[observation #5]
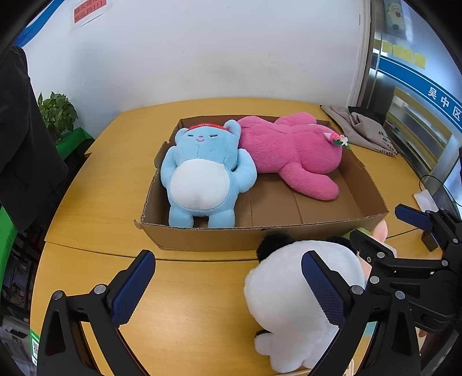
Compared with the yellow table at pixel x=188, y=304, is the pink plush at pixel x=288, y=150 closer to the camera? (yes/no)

no

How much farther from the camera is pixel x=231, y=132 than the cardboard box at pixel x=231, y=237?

It's 7.4cm farther away.

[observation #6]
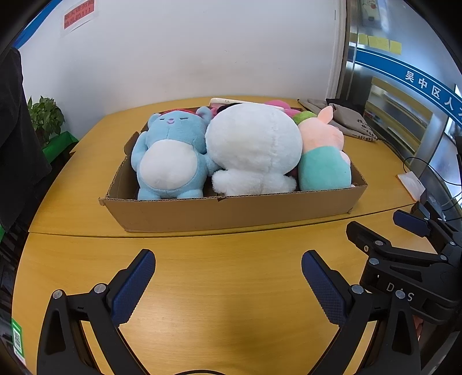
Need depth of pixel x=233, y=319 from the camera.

Depth: 19.3cm.

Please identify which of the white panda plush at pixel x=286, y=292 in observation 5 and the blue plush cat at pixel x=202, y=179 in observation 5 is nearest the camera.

That would be the white panda plush.

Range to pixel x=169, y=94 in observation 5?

Maybe 75.5cm.

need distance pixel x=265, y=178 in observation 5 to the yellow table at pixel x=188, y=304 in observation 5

It's about 30.2cm.

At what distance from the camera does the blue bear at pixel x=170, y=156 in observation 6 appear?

I'd estimate 26.0cm.

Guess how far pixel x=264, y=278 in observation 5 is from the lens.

Pixel x=264, y=278 in observation 5 sits about 18.5cm away.

